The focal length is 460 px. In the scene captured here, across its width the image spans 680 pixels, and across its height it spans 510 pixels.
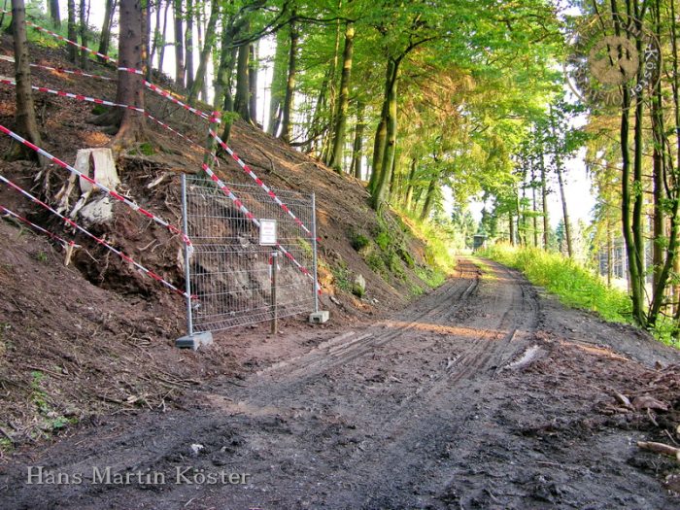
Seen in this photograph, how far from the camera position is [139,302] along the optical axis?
21.6ft

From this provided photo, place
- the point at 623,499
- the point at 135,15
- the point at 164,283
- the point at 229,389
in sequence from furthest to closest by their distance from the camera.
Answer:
1. the point at 135,15
2. the point at 164,283
3. the point at 229,389
4. the point at 623,499

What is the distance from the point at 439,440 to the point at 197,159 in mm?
8328

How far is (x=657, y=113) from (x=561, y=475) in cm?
1005

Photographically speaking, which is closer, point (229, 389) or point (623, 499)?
point (623, 499)

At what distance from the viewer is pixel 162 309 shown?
21.9 feet

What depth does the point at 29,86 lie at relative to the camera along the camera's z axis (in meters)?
7.27

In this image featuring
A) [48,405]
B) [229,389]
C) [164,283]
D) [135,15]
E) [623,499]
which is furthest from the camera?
[135,15]

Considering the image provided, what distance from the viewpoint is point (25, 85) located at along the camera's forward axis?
7.21m

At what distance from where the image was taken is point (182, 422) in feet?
13.5

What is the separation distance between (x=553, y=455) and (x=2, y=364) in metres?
4.72

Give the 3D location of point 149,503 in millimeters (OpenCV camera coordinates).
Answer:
(-1158, 1508, 2768)

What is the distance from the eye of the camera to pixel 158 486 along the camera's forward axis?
9.80 feet

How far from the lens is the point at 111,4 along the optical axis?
15742 mm

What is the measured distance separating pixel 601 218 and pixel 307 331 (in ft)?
54.6

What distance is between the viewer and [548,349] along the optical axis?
24.1ft

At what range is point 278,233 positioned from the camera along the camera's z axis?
9.38 meters

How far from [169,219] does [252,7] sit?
4.58 meters

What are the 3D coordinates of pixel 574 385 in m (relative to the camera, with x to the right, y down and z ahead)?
(2.77, 1.54, 5.39)

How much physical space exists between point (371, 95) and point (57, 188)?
1400 cm

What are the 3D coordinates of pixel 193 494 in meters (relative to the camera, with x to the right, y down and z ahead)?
(-0.93, 1.52, 2.89)

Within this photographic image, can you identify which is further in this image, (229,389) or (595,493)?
(229,389)

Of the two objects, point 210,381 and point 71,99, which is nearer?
point 210,381
